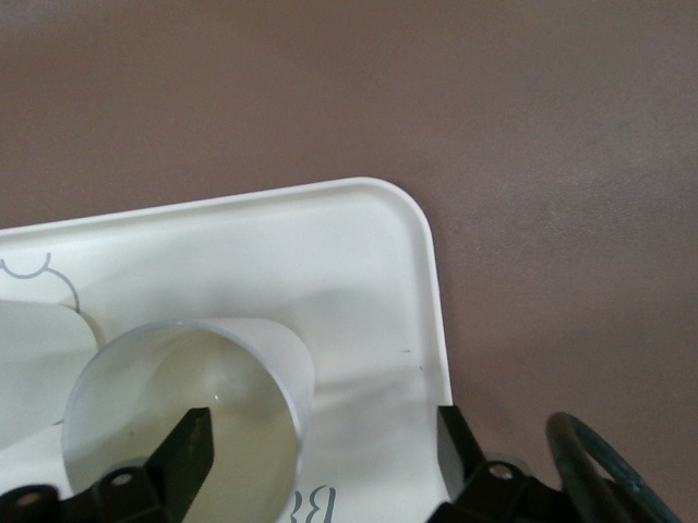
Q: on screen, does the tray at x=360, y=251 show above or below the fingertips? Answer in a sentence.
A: The tray at x=360, y=251 appears above the fingertips in the photo.
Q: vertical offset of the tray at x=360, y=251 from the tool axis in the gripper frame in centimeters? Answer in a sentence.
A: Go 6.0 cm up.
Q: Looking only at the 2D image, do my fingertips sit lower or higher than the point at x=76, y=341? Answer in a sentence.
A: The fingertips are lower in the 2D image.
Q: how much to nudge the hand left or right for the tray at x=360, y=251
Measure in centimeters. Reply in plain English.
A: 1.6 cm to the right to line up with the tray at x=360, y=251.
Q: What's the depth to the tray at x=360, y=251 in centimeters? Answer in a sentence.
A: The tray at x=360, y=251 sits about 20.7 cm away.
